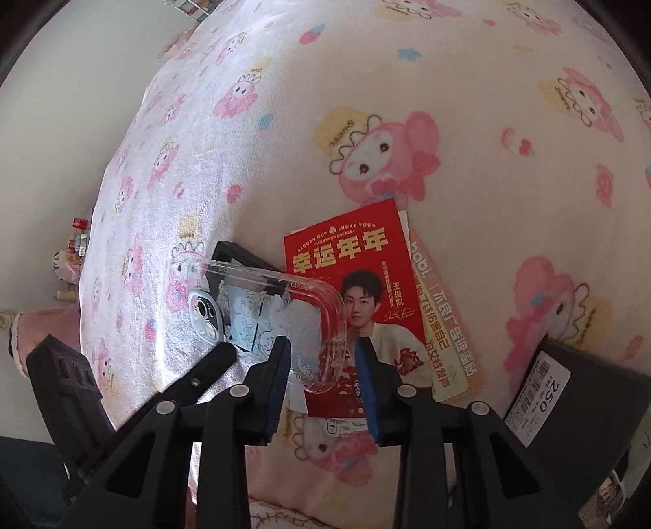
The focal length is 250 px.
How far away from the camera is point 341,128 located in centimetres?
16.5

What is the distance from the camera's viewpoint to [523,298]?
10.9 centimetres

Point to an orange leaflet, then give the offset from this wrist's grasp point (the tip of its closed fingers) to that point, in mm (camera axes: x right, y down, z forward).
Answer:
(446,326), offset (69, -10, 0)

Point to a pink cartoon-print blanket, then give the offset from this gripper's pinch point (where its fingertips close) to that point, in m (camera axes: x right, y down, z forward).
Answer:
[468, 183], offset (0.087, -0.094, -0.003)

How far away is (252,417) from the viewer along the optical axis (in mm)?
70

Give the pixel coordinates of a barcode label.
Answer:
(537,399)

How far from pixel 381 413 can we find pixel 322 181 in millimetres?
152

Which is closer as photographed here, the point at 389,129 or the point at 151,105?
the point at 389,129

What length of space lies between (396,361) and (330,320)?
4.7 cm

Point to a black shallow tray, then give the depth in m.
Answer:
(234, 254), 0.191 m

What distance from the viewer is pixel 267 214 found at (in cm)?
19.0

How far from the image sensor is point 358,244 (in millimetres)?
155

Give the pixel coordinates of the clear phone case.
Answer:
(281, 322)

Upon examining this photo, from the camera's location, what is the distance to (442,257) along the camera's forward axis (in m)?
0.133

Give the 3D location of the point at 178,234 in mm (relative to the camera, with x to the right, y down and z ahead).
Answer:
(-161, -49, 243)

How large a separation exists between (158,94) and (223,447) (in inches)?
30.16

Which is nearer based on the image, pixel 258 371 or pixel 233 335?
pixel 258 371

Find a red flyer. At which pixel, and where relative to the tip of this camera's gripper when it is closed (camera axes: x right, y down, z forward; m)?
(362, 285), offset (0.023, -0.032, 0.022)

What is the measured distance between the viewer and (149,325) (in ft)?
0.850

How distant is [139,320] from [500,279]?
1.270 ft

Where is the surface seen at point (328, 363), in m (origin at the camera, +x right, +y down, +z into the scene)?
(0.003, 0.054, 0.154)

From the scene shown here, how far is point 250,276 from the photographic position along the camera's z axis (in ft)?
0.576

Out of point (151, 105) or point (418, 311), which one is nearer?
point (418, 311)
